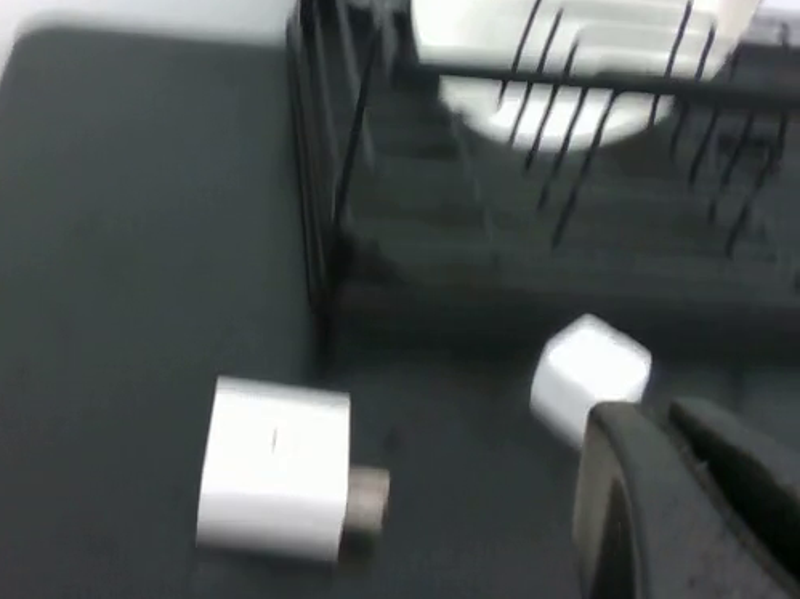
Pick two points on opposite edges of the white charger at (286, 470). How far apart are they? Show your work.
True span: about 5.4 cm
Opposite edges: (205, 459), (348, 479)
Span in the image = sqrt((348 - 205)^2 + (479 - 459)^2) = 144 px
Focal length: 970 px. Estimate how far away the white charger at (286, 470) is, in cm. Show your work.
Distance from the camera = focal length * true span / span in the image = 970 * 5.4 / 144 = 36.4 cm
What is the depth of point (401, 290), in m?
0.470
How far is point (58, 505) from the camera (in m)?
0.375
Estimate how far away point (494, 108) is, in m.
0.586
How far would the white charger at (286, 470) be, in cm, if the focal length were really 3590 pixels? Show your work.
Distance from the camera = focal length * true span / span in the image = 3590 * 5.4 / 144 = 134.6 cm
